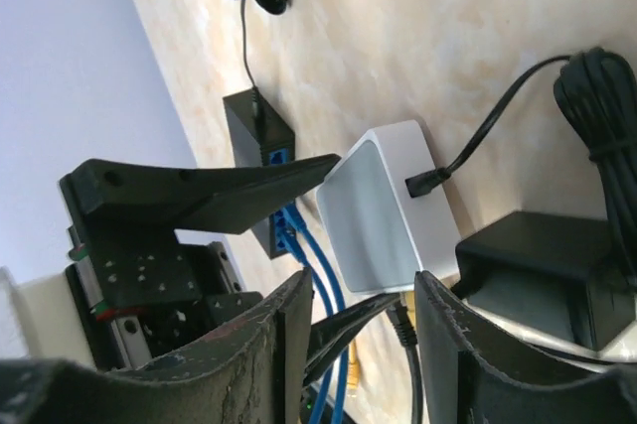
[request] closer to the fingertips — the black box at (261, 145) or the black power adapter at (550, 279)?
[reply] the black power adapter
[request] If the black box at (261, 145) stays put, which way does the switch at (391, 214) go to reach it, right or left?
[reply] left
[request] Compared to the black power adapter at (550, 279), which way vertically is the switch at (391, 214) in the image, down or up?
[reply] up
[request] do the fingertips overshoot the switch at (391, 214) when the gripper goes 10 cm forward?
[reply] yep
